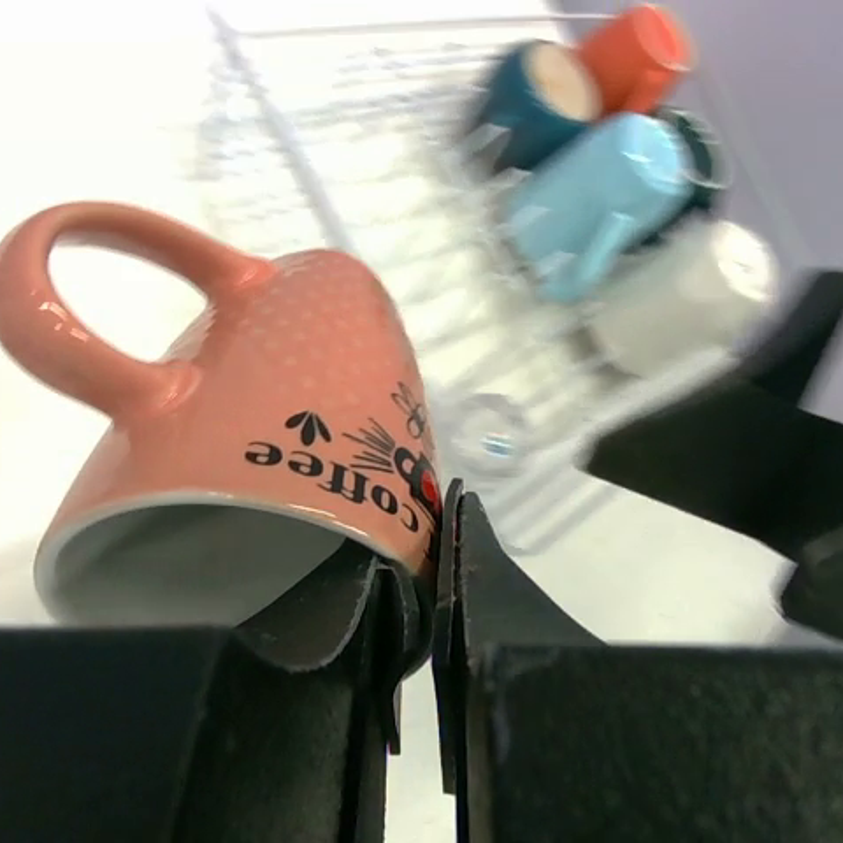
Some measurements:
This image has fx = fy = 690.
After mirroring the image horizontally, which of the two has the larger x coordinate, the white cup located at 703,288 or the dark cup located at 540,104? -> The dark cup.
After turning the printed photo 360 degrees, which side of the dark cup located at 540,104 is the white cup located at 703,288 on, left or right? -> Right.
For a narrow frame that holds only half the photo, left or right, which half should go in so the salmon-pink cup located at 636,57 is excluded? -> Left.
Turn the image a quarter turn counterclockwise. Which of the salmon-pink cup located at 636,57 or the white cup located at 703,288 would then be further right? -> The white cup.
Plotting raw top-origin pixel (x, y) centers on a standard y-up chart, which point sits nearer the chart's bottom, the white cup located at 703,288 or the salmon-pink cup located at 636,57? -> The salmon-pink cup.
